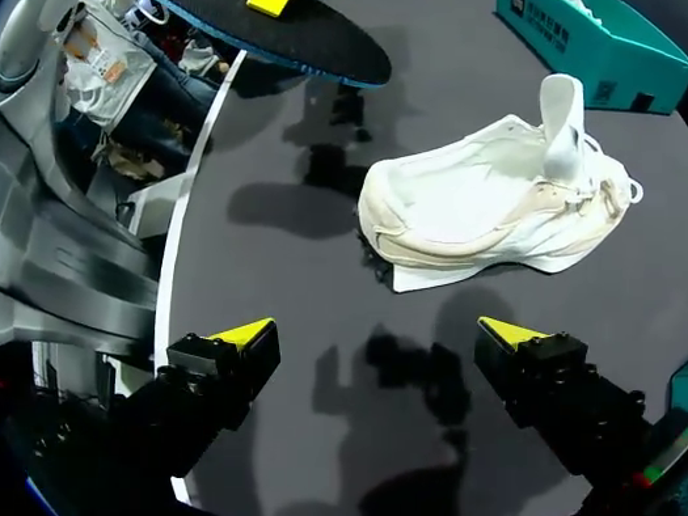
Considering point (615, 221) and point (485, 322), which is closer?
point (485, 322)

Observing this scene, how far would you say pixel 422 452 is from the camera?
19.8 centimetres

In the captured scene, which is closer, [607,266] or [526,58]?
[607,266]

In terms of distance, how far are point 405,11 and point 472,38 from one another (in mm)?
210

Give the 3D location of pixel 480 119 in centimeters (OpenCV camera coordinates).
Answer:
(17.0, -17.3, 28.9)

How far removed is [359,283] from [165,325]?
0.28 metres

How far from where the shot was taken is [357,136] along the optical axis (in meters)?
0.33

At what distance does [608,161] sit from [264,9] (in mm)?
299

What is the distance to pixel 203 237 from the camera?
344mm

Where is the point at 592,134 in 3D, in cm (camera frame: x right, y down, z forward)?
(33.7, -16.0, 23.5)

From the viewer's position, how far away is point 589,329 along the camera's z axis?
0.18 metres

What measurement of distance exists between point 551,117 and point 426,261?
0.14m

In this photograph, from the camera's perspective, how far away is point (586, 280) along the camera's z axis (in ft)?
0.65

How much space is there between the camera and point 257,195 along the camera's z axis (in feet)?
1.11

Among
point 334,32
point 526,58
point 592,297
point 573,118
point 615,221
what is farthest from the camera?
point 526,58

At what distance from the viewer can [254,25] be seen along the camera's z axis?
9.7 cm

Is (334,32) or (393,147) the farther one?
(393,147)

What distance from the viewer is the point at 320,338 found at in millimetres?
259

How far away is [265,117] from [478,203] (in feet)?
1.17

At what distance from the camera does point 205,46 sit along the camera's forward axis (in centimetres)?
129.0

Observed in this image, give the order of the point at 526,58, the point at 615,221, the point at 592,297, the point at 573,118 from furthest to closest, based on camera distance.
the point at 526,58
the point at 592,297
the point at 615,221
the point at 573,118

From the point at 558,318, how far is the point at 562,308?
1.1cm

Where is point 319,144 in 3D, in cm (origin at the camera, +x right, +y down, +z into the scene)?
(-3.5, -14.6, 34.1)
